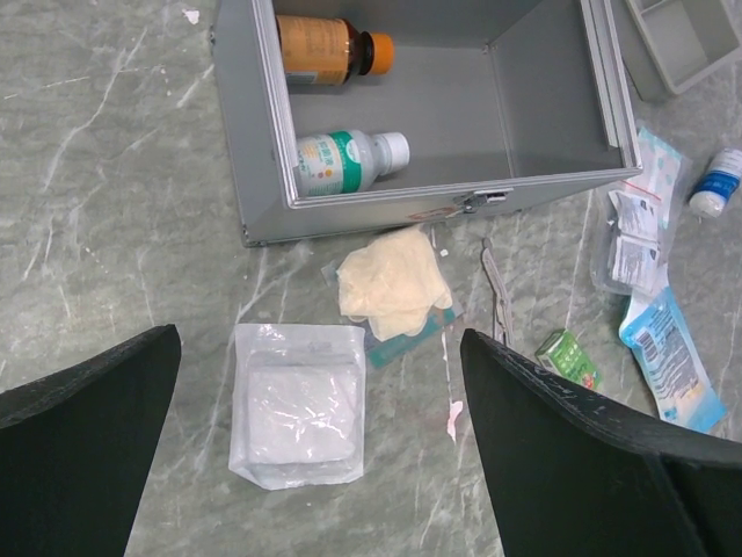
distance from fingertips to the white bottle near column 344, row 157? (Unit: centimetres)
Looks like 20.8 cm.
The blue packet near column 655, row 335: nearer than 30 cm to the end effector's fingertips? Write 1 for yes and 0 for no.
0
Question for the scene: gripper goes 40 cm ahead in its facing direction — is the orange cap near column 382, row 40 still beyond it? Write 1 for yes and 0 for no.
0
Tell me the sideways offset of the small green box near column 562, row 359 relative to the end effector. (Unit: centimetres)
19.5 cm right, roughly.
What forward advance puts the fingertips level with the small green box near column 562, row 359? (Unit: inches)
About 5.4 in, forward only.
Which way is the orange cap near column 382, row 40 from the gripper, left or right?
Easy: right.
